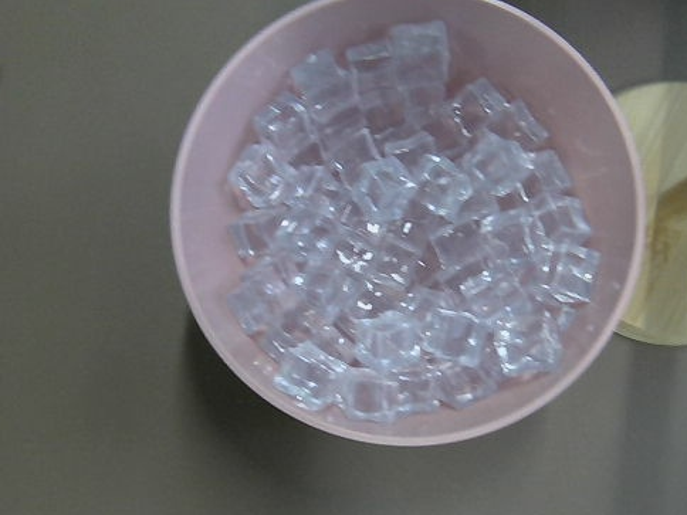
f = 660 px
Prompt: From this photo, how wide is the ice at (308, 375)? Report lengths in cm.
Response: 2.8 cm.

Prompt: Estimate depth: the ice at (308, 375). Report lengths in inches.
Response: 11.4 in.

